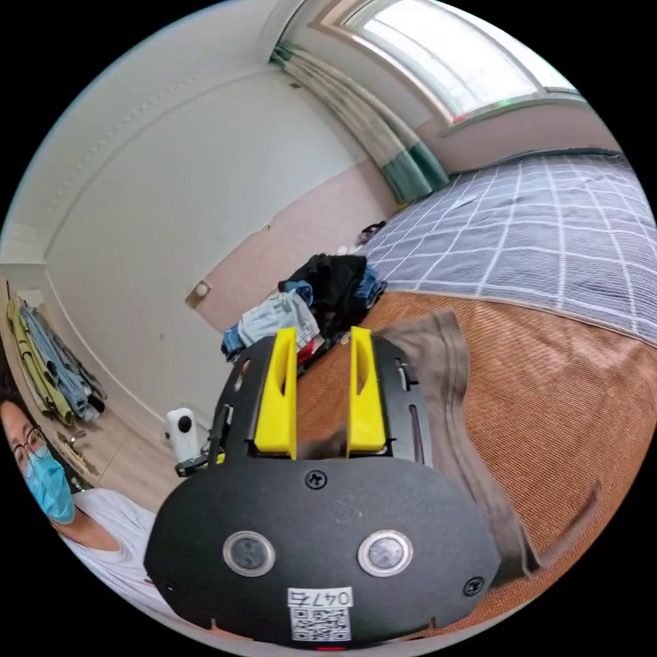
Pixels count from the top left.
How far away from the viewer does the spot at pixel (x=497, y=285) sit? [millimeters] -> It's roughly 393mm from the lens.
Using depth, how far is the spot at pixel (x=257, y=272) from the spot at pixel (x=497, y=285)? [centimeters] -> My estimate is 161.7cm.
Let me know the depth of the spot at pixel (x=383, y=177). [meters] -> The spot at pixel (x=383, y=177) sits about 1.704m away.
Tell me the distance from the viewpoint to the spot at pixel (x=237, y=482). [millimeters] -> Roughly 43mm from the viewpoint.
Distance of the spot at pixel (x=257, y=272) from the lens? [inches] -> Looks like 60.2in.
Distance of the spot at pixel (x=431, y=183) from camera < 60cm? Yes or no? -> No
